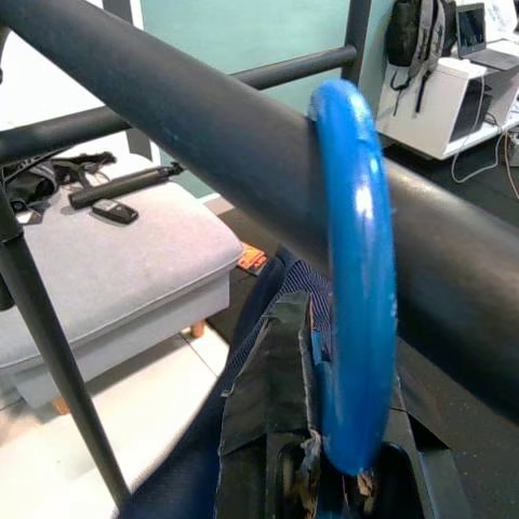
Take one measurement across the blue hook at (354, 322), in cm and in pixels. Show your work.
Actual size ~ 6.0 cm
Endpoints: (351, 84), (357, 473)
Apparent size = sqrt((357 - 351)**2 + (473 - 84)**2) = 389 px
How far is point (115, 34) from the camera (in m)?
0.12
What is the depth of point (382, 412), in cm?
6.0
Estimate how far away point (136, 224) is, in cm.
93.3
